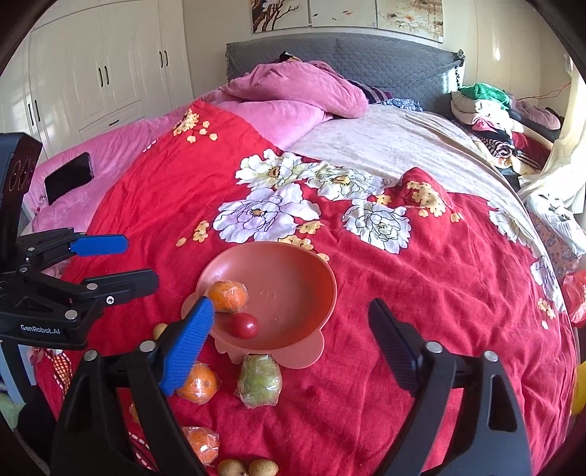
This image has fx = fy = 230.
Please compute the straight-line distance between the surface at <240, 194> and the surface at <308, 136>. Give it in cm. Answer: 40 centimeters
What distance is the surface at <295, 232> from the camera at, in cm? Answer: 30 centimeters
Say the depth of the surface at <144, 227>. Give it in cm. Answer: 35 centimeters
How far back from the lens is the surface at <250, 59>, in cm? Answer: 154 centimeters
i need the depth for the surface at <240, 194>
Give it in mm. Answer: 401 millimeters
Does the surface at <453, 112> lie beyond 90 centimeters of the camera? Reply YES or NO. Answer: YES
